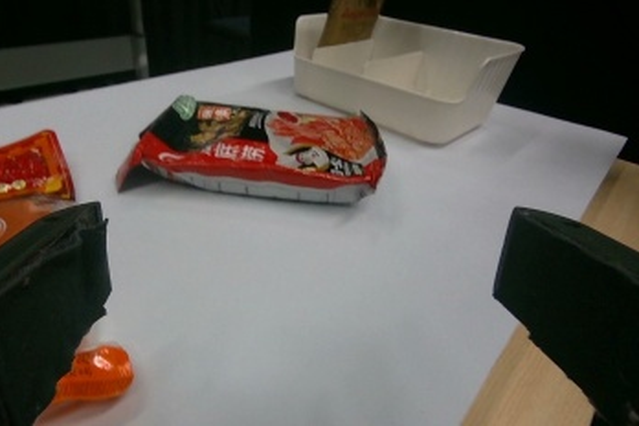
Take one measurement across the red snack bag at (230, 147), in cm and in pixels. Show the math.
Real size ≈ 19.6 cm
Endpoints: (138, 142), (384, 157)
Apparent size = √((384 - 138)² + (157 - 142)²) = 246 px
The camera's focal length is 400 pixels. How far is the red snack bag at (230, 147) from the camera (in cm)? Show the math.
Depth = focal length · real size / apparent size = 400 · 19.6 / 246 = 31.9 cm
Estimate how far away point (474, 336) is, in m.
0.22
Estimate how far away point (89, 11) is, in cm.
179.3
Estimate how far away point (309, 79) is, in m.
0.49
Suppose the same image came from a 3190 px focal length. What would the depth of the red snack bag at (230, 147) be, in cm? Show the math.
Depth = focal length · real size / apparent size = 3190 · 19.6 / 246 = 254.2 cm
